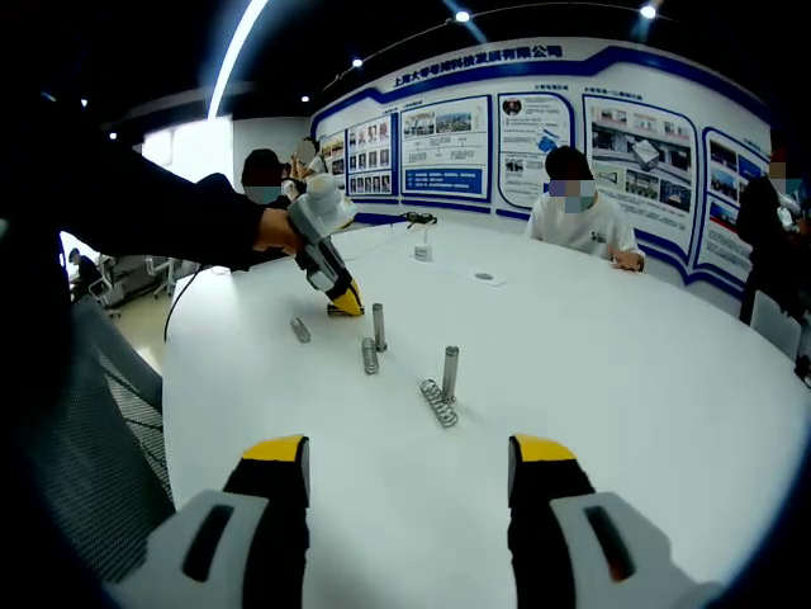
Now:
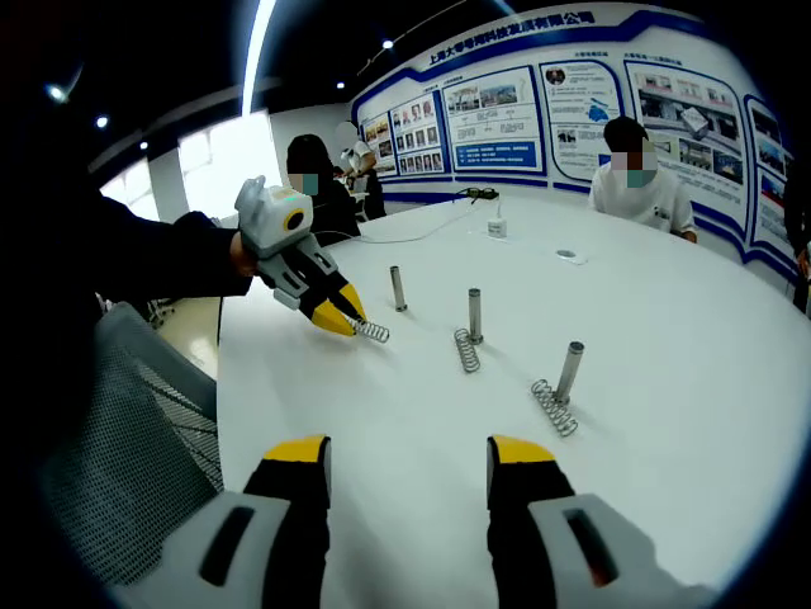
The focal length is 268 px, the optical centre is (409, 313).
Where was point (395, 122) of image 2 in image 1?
[351, 141]
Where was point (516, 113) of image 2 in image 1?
[468, 141]
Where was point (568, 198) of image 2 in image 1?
[507, 225]
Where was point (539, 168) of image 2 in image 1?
[483, 194]
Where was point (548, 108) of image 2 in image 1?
[499, 137]
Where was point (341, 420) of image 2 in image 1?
[262, 407]
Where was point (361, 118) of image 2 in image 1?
[319, 134]
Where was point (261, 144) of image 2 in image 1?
[221, 150]
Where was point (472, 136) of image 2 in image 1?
[422, 160]
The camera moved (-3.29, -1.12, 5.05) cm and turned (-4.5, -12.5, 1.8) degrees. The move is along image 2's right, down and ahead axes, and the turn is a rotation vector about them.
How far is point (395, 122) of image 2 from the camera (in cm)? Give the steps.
Match in image 1: (351, 141)
Lens distortion: too large to triangulate
Depth by eye ≈ 309.9 cm
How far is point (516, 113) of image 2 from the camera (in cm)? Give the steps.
Match in image 1: (468, 141)
Lens distortion: too large to triangulate
Depth by eye ≈ 174.3 cm
